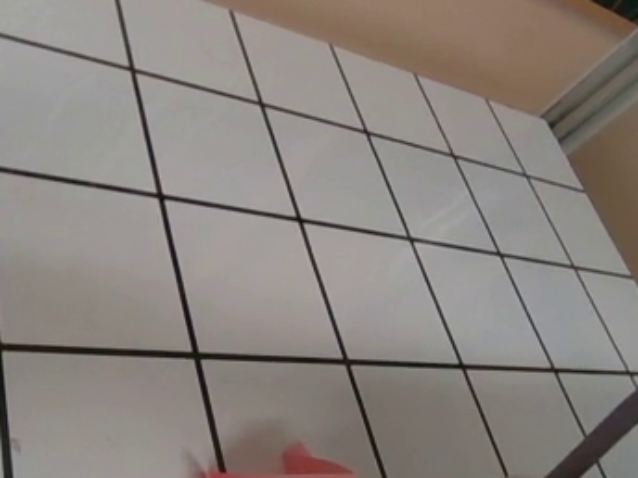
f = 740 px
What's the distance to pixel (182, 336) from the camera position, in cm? 35.9 centimeters
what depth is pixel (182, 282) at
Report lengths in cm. 38.0 centimeters
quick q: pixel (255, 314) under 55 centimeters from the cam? yes
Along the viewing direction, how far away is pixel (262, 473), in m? 0.340 meters
